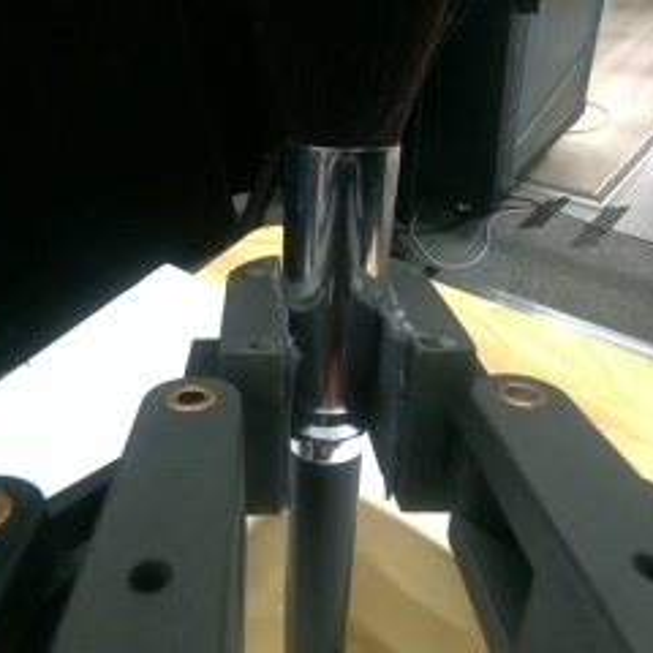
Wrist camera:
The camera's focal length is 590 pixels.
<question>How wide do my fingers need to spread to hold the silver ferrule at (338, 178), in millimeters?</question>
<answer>The silver ferrule at (338, 178): about 14 mm.</answer>
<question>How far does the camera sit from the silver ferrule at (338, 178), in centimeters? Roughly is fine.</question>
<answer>Close to 9 cm.</answer>
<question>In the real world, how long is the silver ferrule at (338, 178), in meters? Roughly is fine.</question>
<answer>Roughly 0.05 m.</answer>
